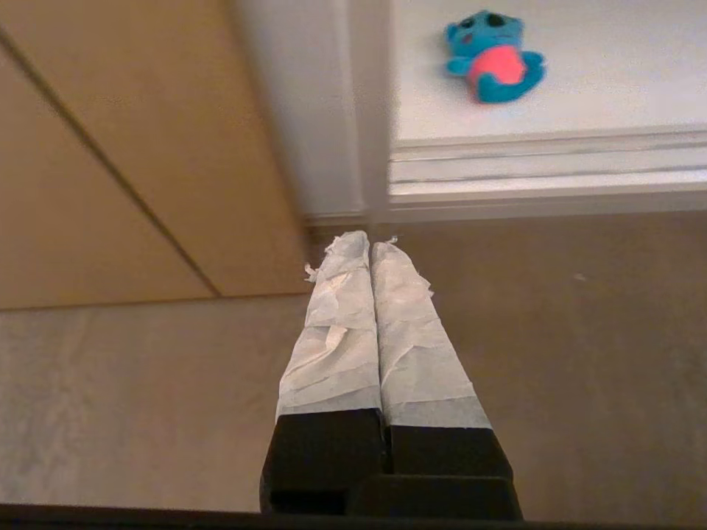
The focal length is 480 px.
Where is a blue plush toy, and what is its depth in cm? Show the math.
Location: (500, 68)
Opposite edges: (458, 76), (522, 38)
Span in pixels = sqrt((522 - 458)^2 + (76 - 38)^2) = 74 px
True span: about 11.2 cm
Depth = focal length * true span / span in pixels = 480 * 11.2 / 74 = 72.6 cm
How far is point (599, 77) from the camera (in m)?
0.758
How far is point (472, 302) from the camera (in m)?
0.713
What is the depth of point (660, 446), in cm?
60.7
